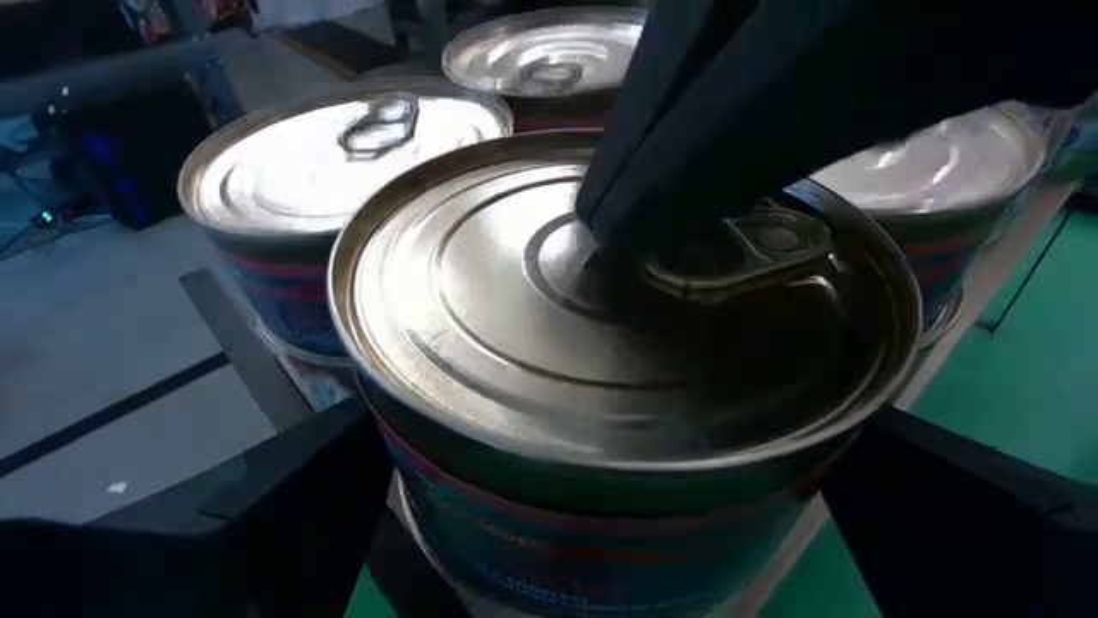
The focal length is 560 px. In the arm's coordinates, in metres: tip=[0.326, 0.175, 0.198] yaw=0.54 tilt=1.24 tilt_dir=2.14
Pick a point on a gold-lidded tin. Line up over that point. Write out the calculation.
Gold-lidded tin: pixel (618, 318)
Spot straight below the gripper: (604, 410)
Gap right in the picture: about 0.002 m
Gap up in the picture: about -0.008 m (measured in the arm's xy plane; from this camera angle, the point appears above the landing spot)
Picture right, in the arm's axes = (cos(yaw), sin(yaw)) = (cos(0.54), sin(0.54)) = (0.858, 0.514)
Picture up, in the arm's axes = (-sin(yaw), cos(yaw)) = (-0.514, 0.858)
Move = gap right * picture right + gap up * picture up = 0.002 * (0.858, 0.514) + (-0.008) * (-0.514, 0.858) = (0.006, -0.006) m
Goal = tip + move = (0.326, 0.175) + (0.006, -0.006) = (0.332, 0.169) m
Distance to move = sqrt(0.006^2 + (-0.006)^2) = 0.008 m
Lined up before the move (within 0.02 m)? 0.008 < 0.02, so yes
